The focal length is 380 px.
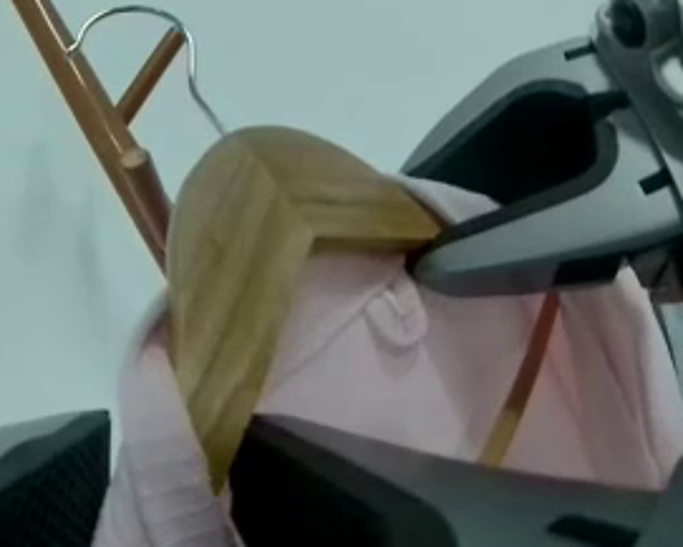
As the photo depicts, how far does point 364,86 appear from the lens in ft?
1.740

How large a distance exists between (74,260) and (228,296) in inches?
16.64

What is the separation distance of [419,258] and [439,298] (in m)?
0.019

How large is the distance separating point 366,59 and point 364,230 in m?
0.500

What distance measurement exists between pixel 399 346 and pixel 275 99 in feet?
1.446

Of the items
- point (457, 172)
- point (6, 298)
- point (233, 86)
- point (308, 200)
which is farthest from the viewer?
point (233, 86)

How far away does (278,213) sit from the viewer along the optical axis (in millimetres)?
103

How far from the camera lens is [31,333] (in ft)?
1.212

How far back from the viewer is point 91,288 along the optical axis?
0.404 meters

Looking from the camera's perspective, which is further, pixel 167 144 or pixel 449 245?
pixel 167 144

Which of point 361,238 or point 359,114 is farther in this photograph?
point 359,114

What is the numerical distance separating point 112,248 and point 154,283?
73mm

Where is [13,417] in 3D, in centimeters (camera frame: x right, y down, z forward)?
(-39.9, 20.9, 35.7)

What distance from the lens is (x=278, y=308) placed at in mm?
97

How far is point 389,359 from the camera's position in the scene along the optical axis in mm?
139

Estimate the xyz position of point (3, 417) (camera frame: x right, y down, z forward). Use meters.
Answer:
(-0.413, 0.211, 0.350)

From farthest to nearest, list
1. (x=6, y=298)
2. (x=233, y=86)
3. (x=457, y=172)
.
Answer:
(x=233, y=86), (x=6, y=298), (x=457, y=172)

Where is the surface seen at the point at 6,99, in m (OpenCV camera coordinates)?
(-0.431, -0.241, 0.340)

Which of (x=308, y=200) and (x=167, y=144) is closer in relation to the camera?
(x=308, y=200)

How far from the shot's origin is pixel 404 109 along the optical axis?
55.5 centimetres

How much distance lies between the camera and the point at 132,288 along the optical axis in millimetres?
427

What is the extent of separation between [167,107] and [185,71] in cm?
6.0

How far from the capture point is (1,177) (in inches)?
13.51
